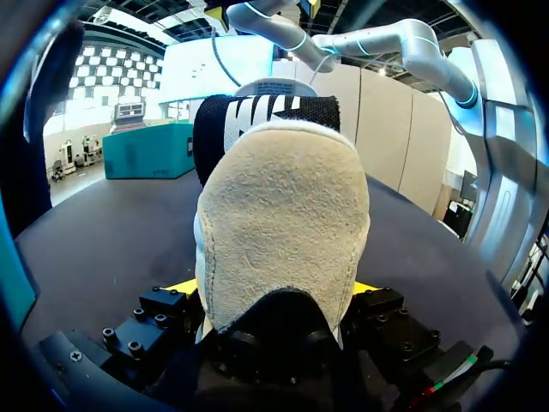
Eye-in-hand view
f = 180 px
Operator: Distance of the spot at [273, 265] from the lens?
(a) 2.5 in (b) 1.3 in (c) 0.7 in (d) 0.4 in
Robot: (a)
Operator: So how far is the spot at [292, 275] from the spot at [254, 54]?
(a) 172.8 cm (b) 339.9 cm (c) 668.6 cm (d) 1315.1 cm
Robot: (a)
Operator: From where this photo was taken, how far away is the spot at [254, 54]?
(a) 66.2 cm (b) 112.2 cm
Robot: (b)
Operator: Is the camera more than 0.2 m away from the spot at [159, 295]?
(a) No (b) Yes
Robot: (a)
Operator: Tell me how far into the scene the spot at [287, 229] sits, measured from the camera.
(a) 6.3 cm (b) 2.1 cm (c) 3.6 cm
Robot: (a)
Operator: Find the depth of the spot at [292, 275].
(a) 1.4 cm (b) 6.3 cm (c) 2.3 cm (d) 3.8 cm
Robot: (b)
